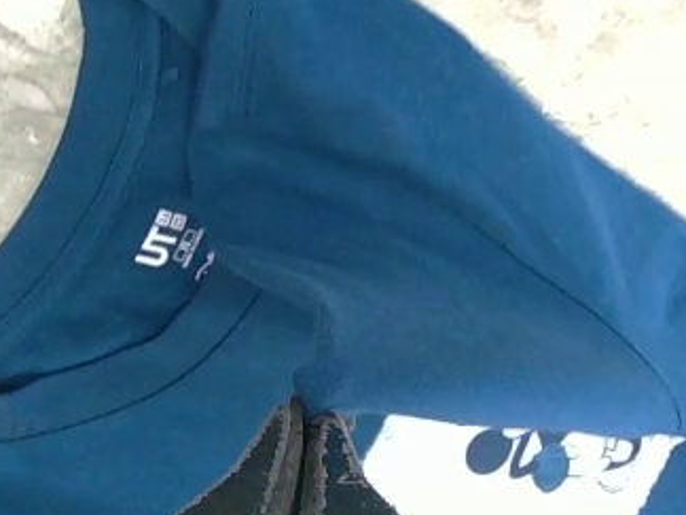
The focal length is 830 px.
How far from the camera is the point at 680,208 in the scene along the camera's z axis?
1.289 feet

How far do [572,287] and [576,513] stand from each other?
0.148 meters

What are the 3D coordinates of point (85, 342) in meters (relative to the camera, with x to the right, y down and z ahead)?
(-0.092, 0.031, 0.295)

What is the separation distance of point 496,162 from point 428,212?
3.4 centimetres

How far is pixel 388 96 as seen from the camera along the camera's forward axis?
0.970 feet

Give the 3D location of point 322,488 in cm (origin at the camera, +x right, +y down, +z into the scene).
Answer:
(-0.3, 2.9, 10.1)

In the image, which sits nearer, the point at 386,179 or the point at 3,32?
the point at 3,32

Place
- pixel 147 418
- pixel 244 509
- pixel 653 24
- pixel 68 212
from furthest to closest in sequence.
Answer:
pixel 653 24 > pixel 147 418 > pixel 68 212 > pixel 244 509

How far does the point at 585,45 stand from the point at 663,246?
10.2cm

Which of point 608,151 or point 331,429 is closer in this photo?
point 331,429

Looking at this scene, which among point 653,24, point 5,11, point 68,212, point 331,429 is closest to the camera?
point 331,429

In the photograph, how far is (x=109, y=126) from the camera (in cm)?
27.8

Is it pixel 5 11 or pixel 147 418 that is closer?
pixel 5 11

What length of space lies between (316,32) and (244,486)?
0.685 ft

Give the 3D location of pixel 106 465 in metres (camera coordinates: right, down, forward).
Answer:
(-0.090, 0.079, 0.311)

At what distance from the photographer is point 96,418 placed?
0.996 ft

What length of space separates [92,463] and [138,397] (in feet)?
0.102

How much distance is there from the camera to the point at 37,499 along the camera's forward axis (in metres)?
0.302

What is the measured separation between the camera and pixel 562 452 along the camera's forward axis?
405 mm

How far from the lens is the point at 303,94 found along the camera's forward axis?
0.285 m

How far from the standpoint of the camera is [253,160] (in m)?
0.288

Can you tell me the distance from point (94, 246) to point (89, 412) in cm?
6.3

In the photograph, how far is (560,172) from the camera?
0.332 meters
